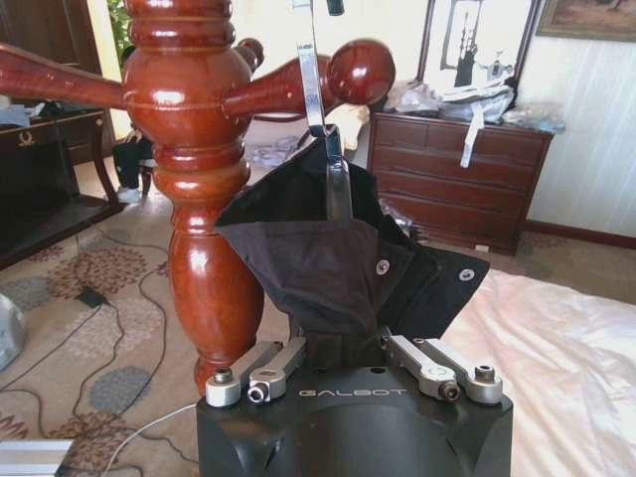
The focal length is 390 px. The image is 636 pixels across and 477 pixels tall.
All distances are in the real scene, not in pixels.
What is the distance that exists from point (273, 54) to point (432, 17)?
4.268ft

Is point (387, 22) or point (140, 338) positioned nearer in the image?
point (140, 338)

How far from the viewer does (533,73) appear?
2.748m

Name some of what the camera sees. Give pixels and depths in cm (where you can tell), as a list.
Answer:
- ball-tipped peg (360, 73): 18.3 cm
- clothes hanger (194, 199)

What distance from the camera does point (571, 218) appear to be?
3.091m

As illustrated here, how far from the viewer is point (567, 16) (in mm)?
2535

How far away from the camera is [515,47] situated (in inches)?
105.35

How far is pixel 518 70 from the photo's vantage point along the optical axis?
2728 mm

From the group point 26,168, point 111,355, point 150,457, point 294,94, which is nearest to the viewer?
point 294,94

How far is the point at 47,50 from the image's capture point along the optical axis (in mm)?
3525

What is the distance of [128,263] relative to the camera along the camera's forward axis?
2.526m

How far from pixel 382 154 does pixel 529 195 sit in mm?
1046

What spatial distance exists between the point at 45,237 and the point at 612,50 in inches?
156.43

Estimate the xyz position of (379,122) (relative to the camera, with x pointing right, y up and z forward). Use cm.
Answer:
(42.6, 85.2, 277.8)

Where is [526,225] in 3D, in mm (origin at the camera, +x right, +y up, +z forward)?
(1705, 146, 3207)

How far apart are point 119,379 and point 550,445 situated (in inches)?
64.87

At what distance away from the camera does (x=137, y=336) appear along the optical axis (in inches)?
77.30

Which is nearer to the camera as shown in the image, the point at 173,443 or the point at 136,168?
the point at 173,443
